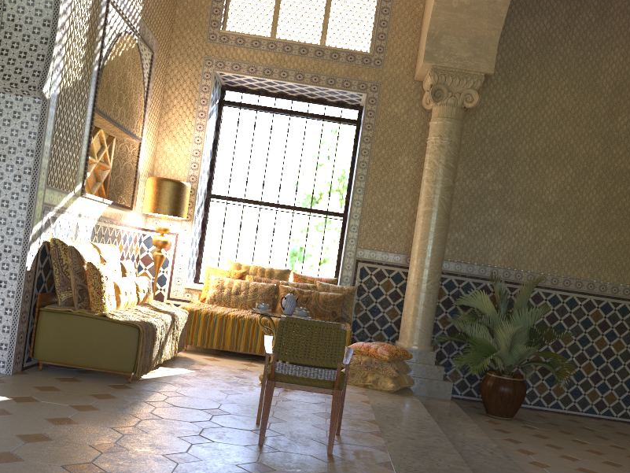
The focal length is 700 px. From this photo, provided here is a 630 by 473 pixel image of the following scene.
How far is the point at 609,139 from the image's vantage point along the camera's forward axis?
12910mm

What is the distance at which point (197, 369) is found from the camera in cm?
991

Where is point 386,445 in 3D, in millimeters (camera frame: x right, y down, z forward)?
(729, 2122, 6952)

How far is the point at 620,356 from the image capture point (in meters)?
12.7

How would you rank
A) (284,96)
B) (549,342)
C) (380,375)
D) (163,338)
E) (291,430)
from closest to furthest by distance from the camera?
1. (291,430)
2. (163,338)
3. (380,375)
4. (549,342)
5. (284,96)

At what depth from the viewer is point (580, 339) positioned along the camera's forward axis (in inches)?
502

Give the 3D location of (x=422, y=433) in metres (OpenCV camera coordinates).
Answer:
(1.22, 2.23, 7.75)

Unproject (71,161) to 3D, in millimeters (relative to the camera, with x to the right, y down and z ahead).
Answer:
(-3046, -926, 8901)

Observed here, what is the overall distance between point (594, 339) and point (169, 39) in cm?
954

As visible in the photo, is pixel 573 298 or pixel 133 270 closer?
pixel 133 270

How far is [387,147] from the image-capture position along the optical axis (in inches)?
509

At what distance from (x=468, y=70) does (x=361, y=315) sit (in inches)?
185

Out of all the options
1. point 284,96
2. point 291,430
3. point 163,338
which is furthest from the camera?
point 284,96

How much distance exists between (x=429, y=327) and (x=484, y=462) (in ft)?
14.7

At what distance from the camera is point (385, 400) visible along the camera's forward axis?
947 centimetres

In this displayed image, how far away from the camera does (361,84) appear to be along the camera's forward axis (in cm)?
1298

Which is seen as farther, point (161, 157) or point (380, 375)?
point (161, 157)

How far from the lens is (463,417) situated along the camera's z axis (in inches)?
394

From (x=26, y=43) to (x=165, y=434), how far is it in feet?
15.2

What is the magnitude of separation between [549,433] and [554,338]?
1845 mm

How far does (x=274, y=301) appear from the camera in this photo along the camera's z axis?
40.0ft

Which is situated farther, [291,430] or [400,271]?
[400,271]

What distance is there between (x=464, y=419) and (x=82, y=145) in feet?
21.2
